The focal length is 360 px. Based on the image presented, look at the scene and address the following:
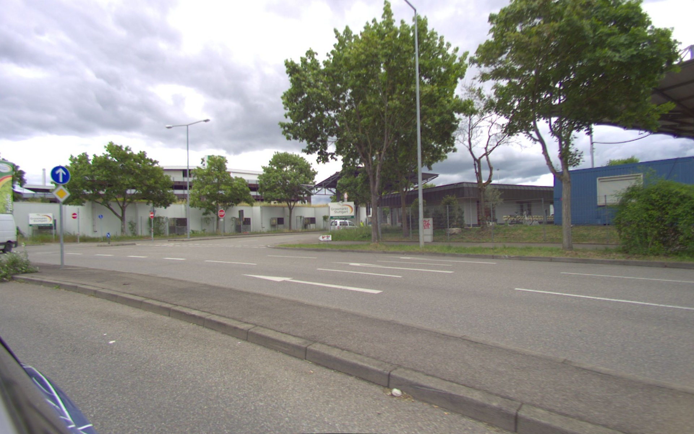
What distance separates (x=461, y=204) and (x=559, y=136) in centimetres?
1514

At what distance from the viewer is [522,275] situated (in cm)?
893

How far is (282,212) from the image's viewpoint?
6371cm

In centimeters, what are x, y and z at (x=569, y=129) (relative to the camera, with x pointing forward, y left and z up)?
(1425, -899, 330)

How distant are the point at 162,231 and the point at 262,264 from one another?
39.6 metres

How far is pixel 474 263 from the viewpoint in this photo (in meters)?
12.4

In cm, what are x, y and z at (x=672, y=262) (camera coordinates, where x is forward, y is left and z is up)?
(1030, -945, -128)

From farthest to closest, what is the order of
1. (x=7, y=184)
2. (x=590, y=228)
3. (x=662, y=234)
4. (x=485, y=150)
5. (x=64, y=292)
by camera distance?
(x=7, y=184), (x=485, y=150), (x=590, y=228), (x=662, y=234), (x=64, y=292)

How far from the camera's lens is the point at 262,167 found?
58381 mm

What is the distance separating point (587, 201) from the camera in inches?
746

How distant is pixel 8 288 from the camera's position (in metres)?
9.05

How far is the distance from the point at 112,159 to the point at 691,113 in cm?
5069

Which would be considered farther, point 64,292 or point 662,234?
point 662,234

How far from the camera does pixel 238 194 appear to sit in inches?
1964

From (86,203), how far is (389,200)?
114ft

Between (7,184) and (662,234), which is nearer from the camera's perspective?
(662,234)

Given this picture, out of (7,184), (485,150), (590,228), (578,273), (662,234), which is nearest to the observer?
(578,273)

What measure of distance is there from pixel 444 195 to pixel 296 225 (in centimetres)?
3694

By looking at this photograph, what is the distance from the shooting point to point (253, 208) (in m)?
59.3

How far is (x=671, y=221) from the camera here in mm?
11015

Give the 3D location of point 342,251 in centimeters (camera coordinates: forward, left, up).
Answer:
(1907, -2, -182)

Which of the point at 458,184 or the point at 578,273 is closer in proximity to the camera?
the point at 578,273

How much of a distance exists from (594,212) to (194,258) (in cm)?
2026
